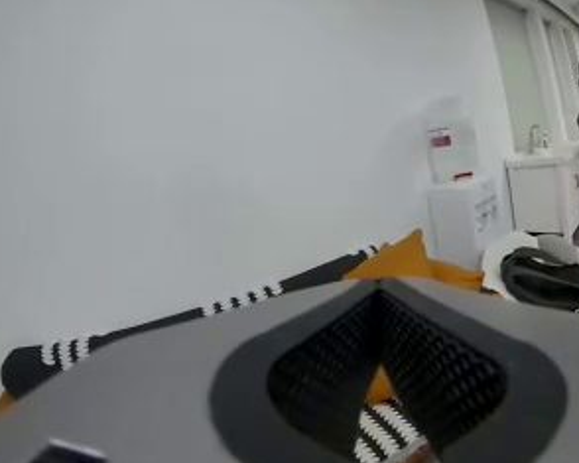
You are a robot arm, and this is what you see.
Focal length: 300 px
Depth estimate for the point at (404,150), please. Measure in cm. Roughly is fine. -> 147 centimetres.
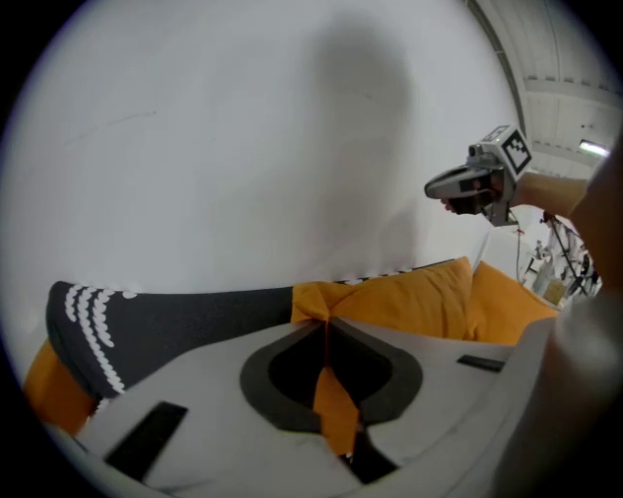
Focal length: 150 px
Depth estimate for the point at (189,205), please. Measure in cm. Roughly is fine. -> 17 centimetres.
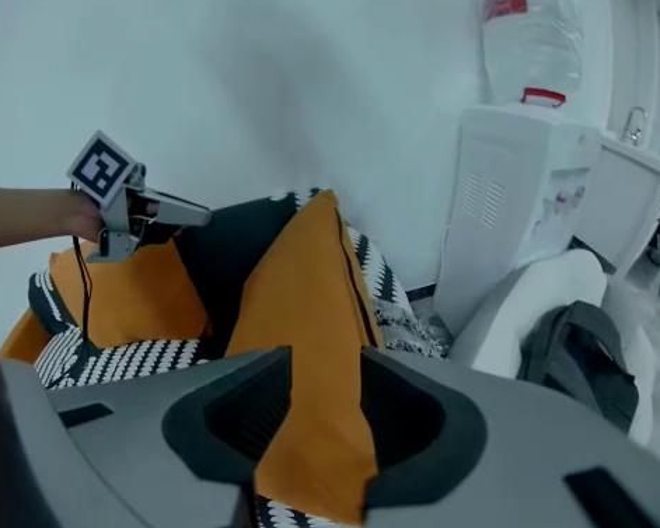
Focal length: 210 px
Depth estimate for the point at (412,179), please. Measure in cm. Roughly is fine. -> 60 centimetres.
